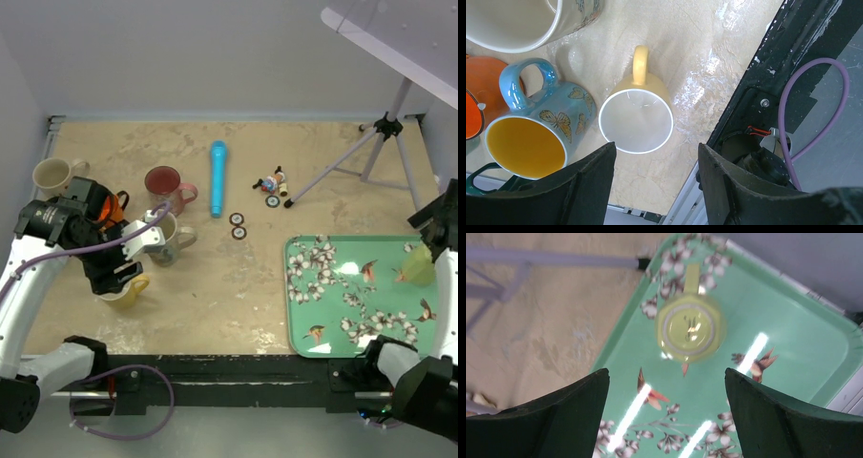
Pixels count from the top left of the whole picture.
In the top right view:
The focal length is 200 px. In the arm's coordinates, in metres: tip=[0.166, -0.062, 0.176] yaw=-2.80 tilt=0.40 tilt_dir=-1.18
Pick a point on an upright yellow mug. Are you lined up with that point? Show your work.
Upright yellow mug: at (635, 121)
Going straight down, the gripper lands at: (663, 81)
Gap right in the image: about -0.039 m
Gap up in the image: about -0.049 m
Image right, in the arm's axes = (cos(yaw), sin(yaw)) = (cos(-2.80), sin(-2.80)) = (-0.942, -0.335)
Image up, in the arm's axes = (-sin(yaw), cos(yaw)) = (0.335, -0.942)
Move = gap right * image right + gap up * image up = -0.039 * (-0.942, -0.335) + (-0.049) * (0.335, -0.942) = (0.020, 0.059) m
Goal = tip + move = (0.166, -0.062) + (0.020, 0.059) = (0.186, -0.003) m
Distance to move = sqrt(0.020^2 + 0.059^2) = 0.062 m
Lined up (within 0.02 m)? 0.062 >= 0.02, so no
